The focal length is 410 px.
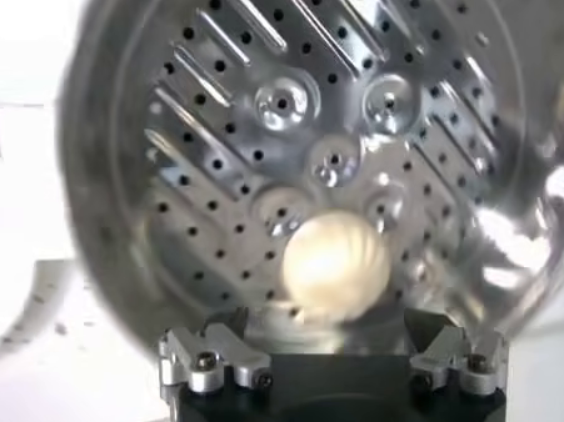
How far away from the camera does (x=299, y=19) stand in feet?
0.821

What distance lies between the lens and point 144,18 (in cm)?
23.2

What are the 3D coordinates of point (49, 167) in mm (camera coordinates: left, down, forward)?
(120, -22, 220)

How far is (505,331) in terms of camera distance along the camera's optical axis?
25.3 cm

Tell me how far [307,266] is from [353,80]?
12.5cm

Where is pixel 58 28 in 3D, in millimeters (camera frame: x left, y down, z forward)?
(190, -156, 362)

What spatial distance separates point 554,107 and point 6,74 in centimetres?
43.2

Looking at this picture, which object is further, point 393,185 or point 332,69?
point 393,185

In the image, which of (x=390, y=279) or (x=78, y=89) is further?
(x=390, y=279)

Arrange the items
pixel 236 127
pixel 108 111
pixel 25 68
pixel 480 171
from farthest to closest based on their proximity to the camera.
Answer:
1. pixel 25 68
2. pixel 480 171
3. pixel 236 127
4. pixel 108 111

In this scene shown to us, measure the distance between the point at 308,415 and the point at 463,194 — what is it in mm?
228

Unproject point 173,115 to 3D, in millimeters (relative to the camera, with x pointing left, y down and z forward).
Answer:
(68, -60, 262)

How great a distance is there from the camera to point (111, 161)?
0.832 ft

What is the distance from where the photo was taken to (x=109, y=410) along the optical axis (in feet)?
1.627

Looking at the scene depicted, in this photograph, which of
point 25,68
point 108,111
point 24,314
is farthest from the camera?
point 24,314

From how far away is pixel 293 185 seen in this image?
285 mm

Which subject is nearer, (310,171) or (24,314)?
(310,171)

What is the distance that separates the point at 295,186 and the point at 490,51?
0.161m

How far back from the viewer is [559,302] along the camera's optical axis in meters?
0.547

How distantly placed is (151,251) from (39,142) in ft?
0.327

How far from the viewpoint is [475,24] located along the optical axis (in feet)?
0.856

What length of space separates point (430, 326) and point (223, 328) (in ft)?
0.318

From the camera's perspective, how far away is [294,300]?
0.281 meters
